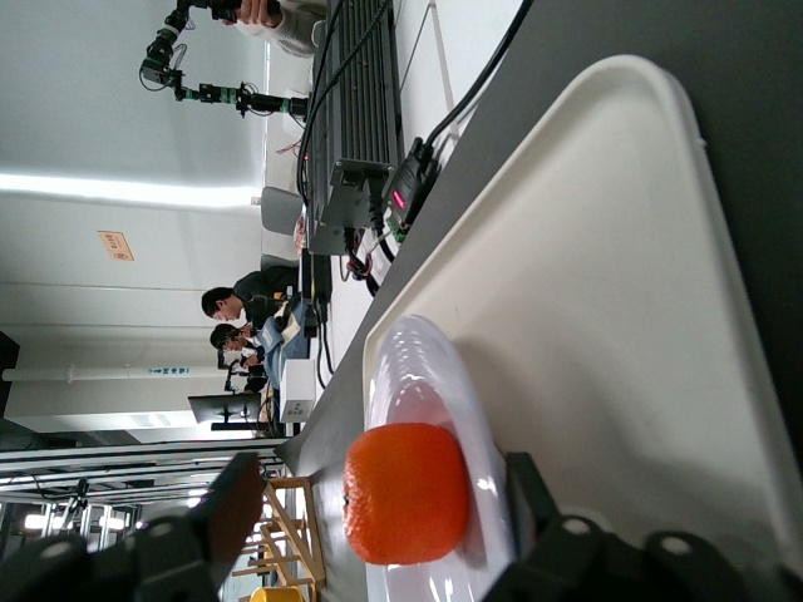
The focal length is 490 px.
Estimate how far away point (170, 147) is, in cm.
277.3
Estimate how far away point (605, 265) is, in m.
0.158
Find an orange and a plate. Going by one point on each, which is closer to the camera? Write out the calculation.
Orange: pixel (405, 479), depth ≈ 21.4 cm
Plate: pixel (419, 381), depth ≈ 25.0 cm
Comparison: 21.4 < 25.0
Answer: orange
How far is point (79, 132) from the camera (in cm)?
260.8
